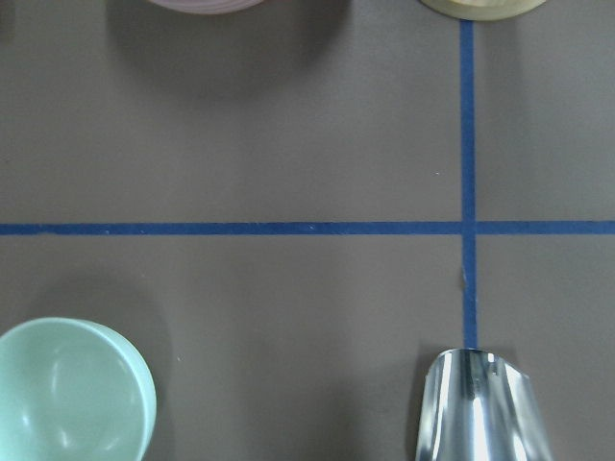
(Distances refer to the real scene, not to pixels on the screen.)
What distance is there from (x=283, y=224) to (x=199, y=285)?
0.085 meters

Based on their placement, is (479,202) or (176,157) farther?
(176,157)

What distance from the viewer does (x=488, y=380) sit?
318mm

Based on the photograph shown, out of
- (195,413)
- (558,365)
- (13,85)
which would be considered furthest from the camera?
(13,85)

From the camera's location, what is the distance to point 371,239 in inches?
13.52

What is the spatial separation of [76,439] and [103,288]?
0.122 meters

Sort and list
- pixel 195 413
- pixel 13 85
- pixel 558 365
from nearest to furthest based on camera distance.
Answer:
1. pixel 558 365
2. pixel 195 413
3. pixel 13 85

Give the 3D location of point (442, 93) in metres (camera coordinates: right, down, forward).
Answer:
(0.103, -0.104, 0.341)

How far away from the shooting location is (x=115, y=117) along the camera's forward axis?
370mm

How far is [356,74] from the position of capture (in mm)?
349

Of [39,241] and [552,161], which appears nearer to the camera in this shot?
[552,161]

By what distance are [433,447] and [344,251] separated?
15.2 centimetres

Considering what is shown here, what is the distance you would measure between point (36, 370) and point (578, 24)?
50.0cm

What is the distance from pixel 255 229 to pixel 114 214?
0.119 metres

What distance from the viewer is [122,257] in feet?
1.201

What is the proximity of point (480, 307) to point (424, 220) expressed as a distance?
7.7cm

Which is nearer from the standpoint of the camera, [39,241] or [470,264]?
[470,264]

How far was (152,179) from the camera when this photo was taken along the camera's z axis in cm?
36.5

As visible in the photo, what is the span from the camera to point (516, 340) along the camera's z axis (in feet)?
1.080

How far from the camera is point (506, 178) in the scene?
334mm

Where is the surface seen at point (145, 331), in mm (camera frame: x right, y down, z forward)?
(-133, 84, 362)

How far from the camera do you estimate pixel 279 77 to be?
355mm

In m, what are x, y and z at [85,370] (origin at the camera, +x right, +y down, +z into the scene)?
(-0.180, 0.114, 0.358)
